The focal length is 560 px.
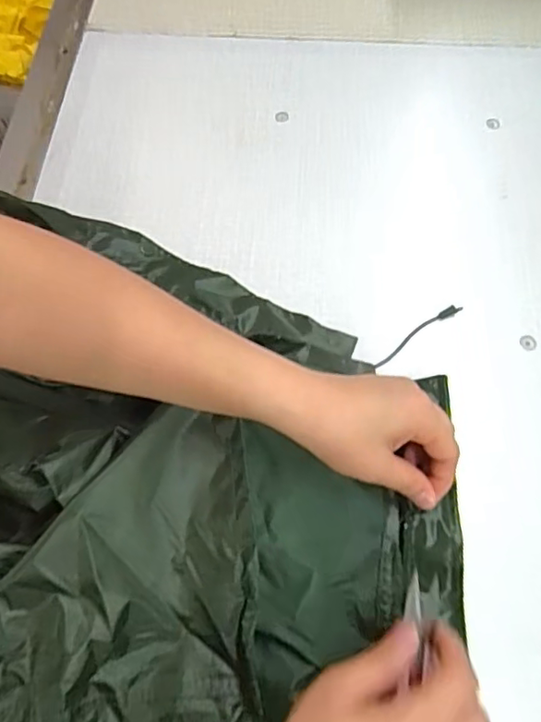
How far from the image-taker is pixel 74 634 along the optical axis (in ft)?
1.208

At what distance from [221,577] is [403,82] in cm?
49.6

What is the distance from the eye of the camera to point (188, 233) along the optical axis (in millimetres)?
519

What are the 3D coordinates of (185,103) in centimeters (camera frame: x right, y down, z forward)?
(-9.1, -27.5, 57.2)

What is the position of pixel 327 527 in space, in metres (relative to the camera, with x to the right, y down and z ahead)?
(0.038, 0.108, 0.391)

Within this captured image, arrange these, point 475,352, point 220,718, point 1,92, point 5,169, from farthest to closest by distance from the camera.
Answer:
point 1,92, point 5,169, point 475,352, point 220,718

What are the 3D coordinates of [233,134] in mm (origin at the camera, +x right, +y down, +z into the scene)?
(-39, -236, 561)

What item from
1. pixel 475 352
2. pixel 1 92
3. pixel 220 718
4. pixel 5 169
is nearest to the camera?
pixel 220 718

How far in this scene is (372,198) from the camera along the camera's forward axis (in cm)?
51.6

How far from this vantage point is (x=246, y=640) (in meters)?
0.377

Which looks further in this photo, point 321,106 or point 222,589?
point 321,106

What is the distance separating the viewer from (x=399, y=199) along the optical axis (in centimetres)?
51.2

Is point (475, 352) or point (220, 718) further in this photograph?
point (475, 352)

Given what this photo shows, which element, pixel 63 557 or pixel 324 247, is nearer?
pixel 63 557

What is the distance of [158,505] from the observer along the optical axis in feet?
1.287

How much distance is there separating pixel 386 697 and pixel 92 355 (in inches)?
8.91

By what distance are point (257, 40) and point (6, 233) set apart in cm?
44.6

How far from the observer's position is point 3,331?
0.300m

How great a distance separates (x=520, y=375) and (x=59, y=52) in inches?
23.13

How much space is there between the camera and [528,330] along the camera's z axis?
0.478m

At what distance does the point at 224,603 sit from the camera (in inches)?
15.22

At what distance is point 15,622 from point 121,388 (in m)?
0.159

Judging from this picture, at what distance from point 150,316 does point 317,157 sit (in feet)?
0.979
